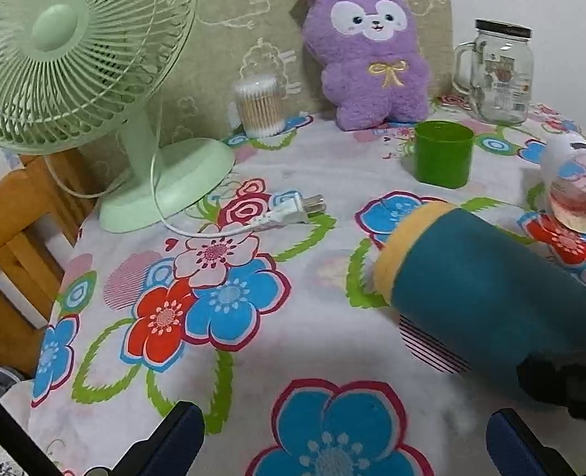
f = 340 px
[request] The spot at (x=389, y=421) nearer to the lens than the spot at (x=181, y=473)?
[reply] No
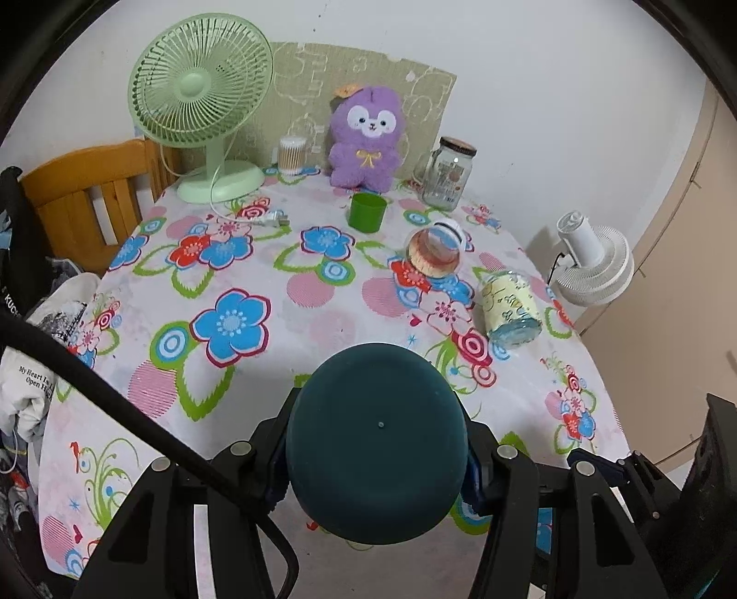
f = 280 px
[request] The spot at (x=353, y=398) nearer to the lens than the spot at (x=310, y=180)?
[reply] Yes
